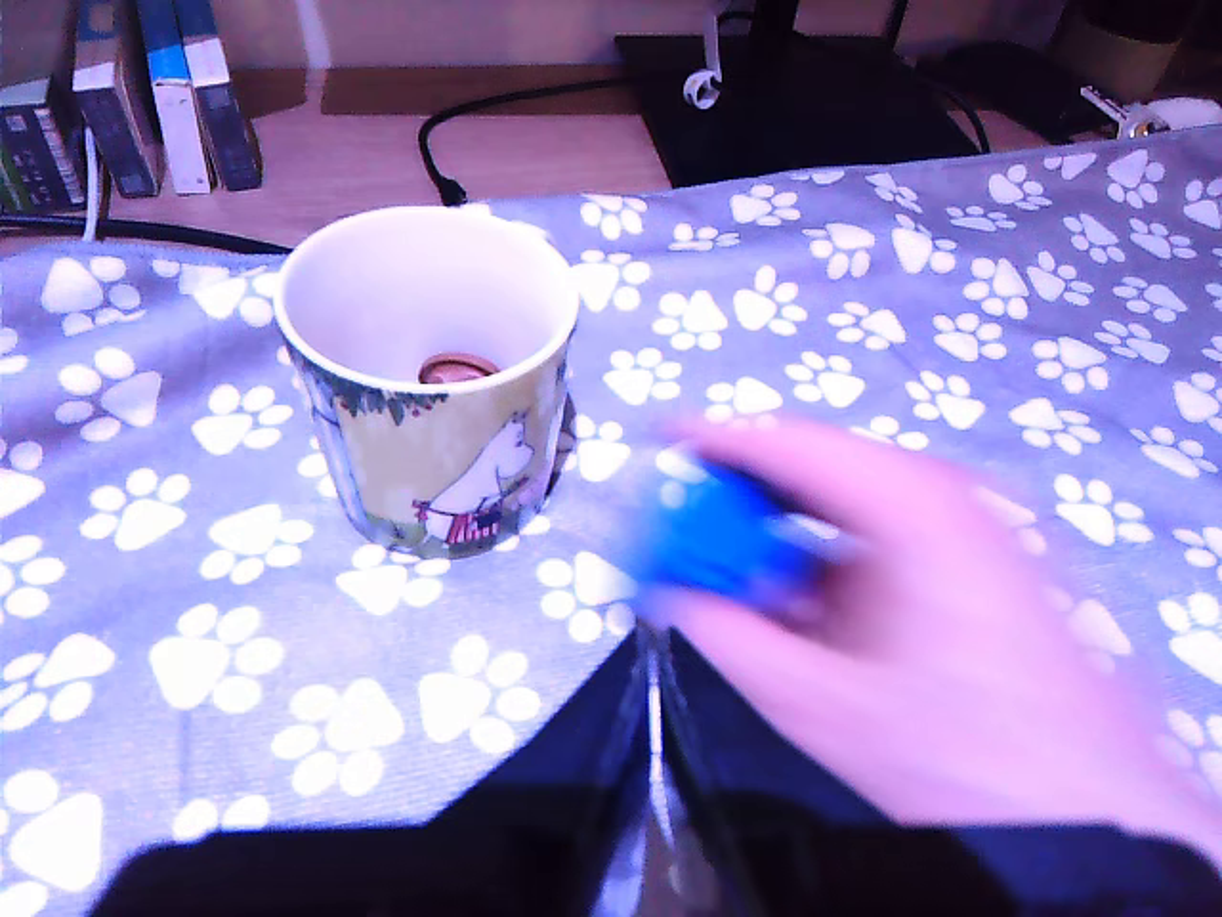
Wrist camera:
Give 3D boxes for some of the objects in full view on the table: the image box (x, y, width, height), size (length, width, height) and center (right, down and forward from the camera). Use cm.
white moomin paper cup: [275, 206, 304, 352], [8.1, 7.8, 8.1], [-5.3, -2.0, 27.1] cm

